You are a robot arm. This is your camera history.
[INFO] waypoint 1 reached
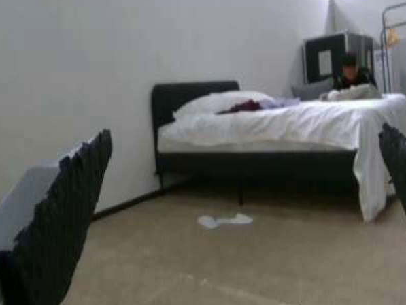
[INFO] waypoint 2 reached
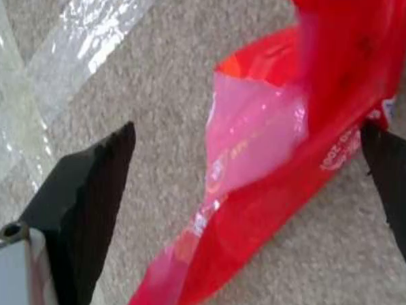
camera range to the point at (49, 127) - 25 cm
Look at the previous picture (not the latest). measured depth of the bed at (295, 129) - 223 cm
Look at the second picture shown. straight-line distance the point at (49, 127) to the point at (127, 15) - 10 cm
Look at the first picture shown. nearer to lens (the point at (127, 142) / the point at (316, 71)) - The point at (127, 142)
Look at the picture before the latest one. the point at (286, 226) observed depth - 205 cm
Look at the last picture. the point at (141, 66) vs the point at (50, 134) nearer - The point at (141, 66)
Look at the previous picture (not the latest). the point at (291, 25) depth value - 539 cm
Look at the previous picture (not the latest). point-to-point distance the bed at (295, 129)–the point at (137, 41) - 169 cm
